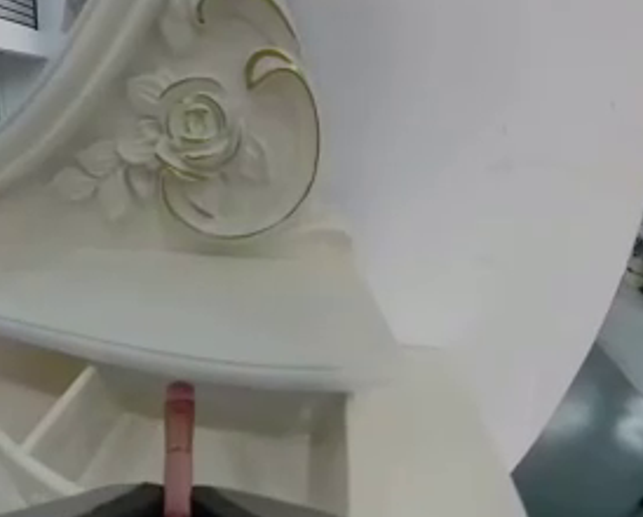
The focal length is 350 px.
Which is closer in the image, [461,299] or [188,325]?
[188,325]

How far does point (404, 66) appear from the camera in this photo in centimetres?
24.9

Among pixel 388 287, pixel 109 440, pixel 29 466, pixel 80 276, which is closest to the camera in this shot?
pixel 29 466

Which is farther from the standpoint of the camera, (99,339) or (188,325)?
(188,325)

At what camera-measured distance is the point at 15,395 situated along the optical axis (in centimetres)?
18.8

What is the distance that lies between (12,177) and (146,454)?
0.244 m

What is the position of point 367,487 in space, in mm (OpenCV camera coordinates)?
(36, 132, 194)

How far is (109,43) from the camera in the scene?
19.4cm

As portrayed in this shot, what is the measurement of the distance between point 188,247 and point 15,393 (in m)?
0.187

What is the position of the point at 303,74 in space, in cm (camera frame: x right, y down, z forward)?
(-0.6, -11.9, 22.8)

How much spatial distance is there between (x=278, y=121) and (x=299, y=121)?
1.4cm

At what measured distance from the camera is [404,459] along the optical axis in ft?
0.738

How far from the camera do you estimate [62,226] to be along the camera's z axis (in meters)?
0.245

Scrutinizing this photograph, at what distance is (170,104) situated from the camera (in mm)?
216

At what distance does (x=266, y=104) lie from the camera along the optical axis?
234 millimetres

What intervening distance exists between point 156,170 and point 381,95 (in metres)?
0.167

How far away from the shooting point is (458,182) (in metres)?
0.287
